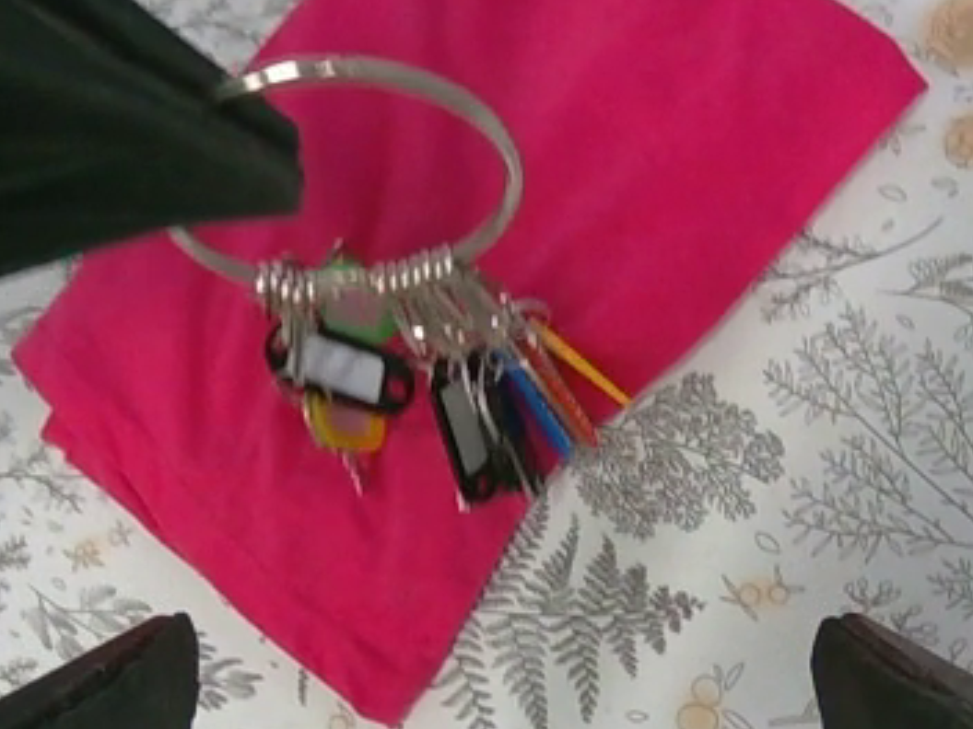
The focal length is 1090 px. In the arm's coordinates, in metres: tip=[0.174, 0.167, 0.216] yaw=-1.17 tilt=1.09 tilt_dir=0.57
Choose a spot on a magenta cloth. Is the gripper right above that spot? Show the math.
Magenta cloth: pixel (684, 92)
Where the gripper would land: (711, 682)
Error right in the image ≈ 0.001 m
Error up in the image ≈ 0.196 m
Image right, in the arm's axes = (cos(yaw), sin(yaw)) = (cos(-1.17), sin(-1.17)) = (0.390, -0.921)
Image up, in the arm's axes = (-sin(yaw), cos(yaw)) = (0.921, 0.390)
Move = error right * image right + error up * image up = 0.001 * (0.390, -0.921) + 0.196 * (0.921, 0.390) = (0.181, 0.076) m
New position = tip + move = (0.174, 0.167) + (0.181, 0.076) = (0.355, 0.243) m
Length of the move = sqrt(0.181^2 + 0.076^2) = 0.196 m
Lined up (within 0.02 m)? 0.196 >= 0.02, so no
